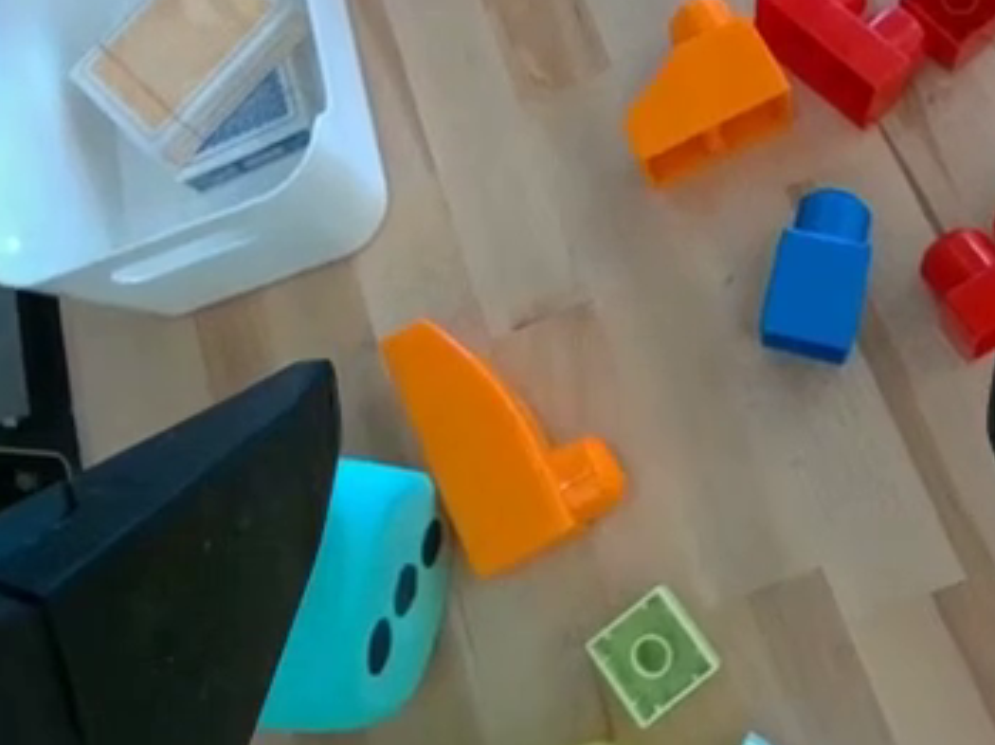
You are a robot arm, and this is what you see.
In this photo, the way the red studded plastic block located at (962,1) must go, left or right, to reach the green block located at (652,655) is left.
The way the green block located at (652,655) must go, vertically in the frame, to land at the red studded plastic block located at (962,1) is up.
